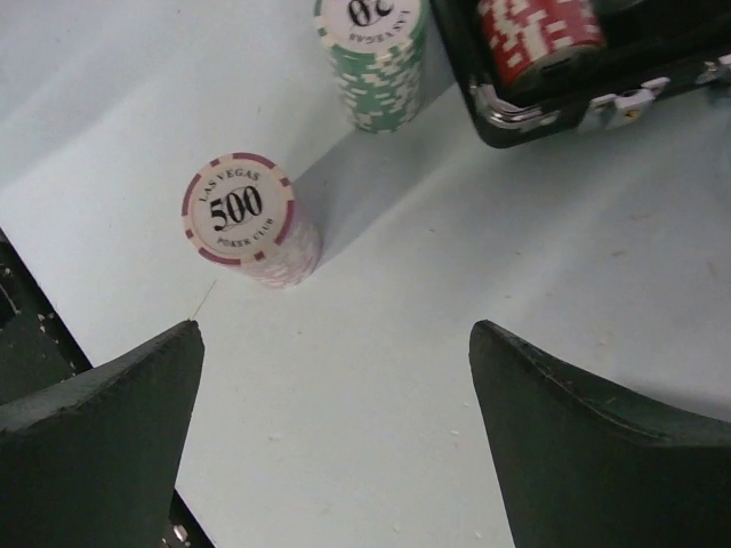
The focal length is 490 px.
the spot at pixel (26, 377)/the spot at pixel (367, 21) farther from lens: The spot at pixel (26, 377).
the worktop at (532, 297) depth from viewpoint: 21.9 centimetres.
camera-to-spot at pixel (444, 183) distance: 22.9 centimetres.
camera depth of the spot at pixel (408, 255): 22.6 centimetres.
depth at the spot at pixel (577, 134): 22.7 centimetres.
true distance the spot at pixel (367, 21) to the worktop at (532, 297): 13.1 centimetres.
